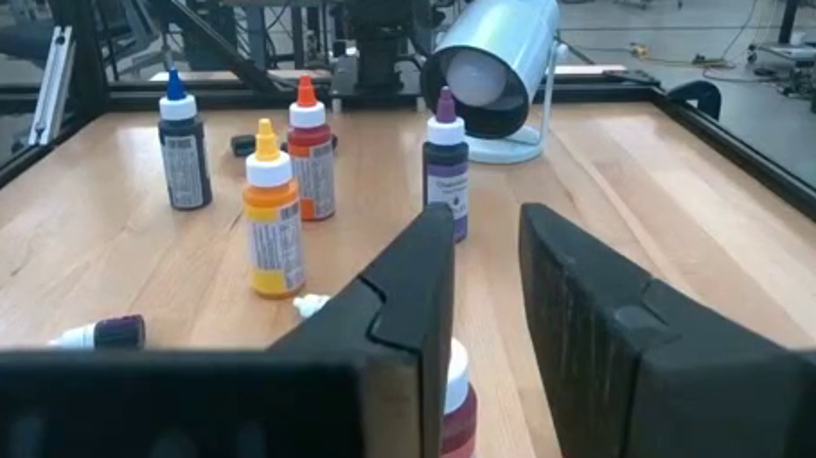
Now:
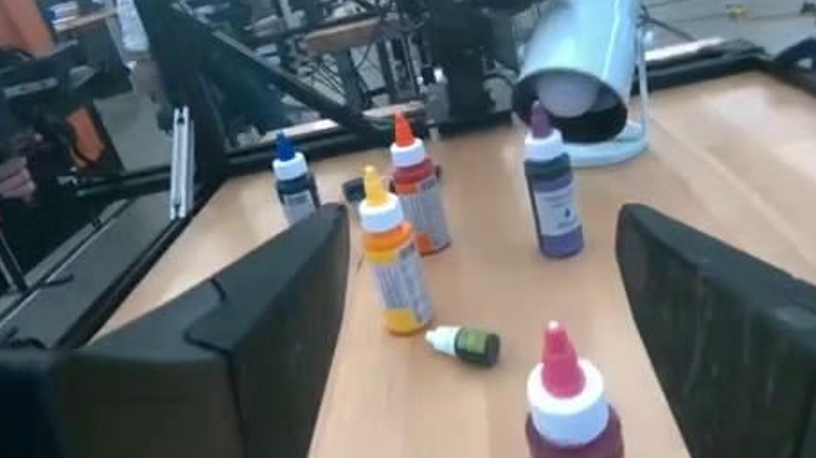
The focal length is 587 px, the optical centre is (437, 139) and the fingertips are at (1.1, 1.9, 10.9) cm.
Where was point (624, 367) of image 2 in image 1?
[483, 351]
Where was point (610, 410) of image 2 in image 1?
[469, 387]
